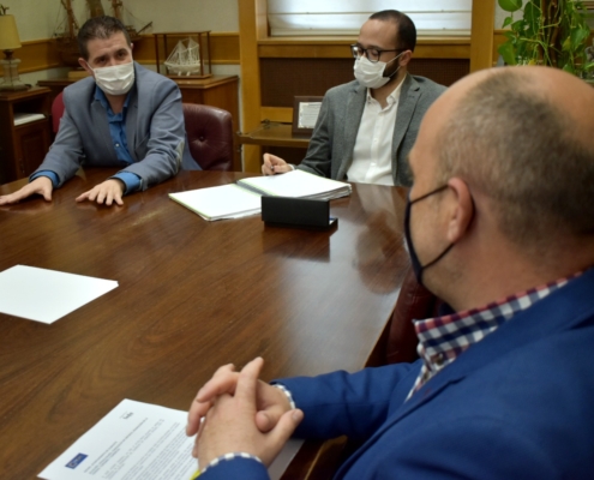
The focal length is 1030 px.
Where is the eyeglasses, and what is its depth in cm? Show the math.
Location: (369, 53)
Opposite edges: (351, 52), (403, 51)
Size in the image = sqrt((403 - 351)^2 + (52 - 51)^2) = 52 px
Actual size ≈ 15.3 cm
Depth = focal length * actual size / size in the image = 1030 * 15.3 / 52 = 303.1 cm
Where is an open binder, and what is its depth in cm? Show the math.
Location: (253, 192)
Opposite edges: (172, 199), (349, 185)
Size in the image = sqrt((349 - 172)^2 + (199 - 185)^2) = 178 px
Actual size ≈ 44.3 cm
Depth = focal length * actual size / size in the image = 1030 * 44.3 / 178 = 256.3 cm
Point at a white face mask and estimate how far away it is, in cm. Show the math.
Location: (372, 72)
Opposite edges: (355, 72), (397, 71)
Size in the image = sqrt((397 - 355)^2 + (72 - 71)^2) = 42 px
Actual size ≈ 12.2 cm
Depth = focal length * actual size / size in the image = 1030 * 12.2 / 42 = 299.2 cm
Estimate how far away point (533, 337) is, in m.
1.417
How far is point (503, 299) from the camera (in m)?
1.466
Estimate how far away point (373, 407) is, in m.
1.683
